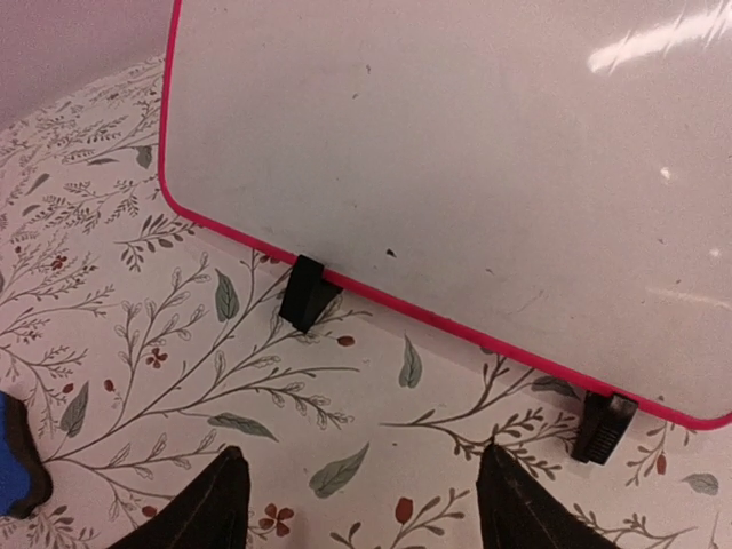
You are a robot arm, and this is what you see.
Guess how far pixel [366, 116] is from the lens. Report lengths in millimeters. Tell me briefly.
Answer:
In camera coordinates, pixel [366, 116] has a depth of 145 millimeters.
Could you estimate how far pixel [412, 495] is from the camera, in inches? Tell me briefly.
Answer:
The range from the camera to pixel [412, 495] is 5.7 inches.
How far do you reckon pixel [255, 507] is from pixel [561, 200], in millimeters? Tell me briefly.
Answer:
The vector from pixel [255, 507] to pixel [561, 200] has a length of 174 millimeters.
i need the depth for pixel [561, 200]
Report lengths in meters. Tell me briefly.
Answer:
In camera coordinates, pixel [561, 200] has a depth of 0.126 meters.
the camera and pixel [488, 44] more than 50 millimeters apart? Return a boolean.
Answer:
true
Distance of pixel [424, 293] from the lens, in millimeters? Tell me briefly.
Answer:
Pixel [424, 293] appears at a camera distance of 162 millimeters.
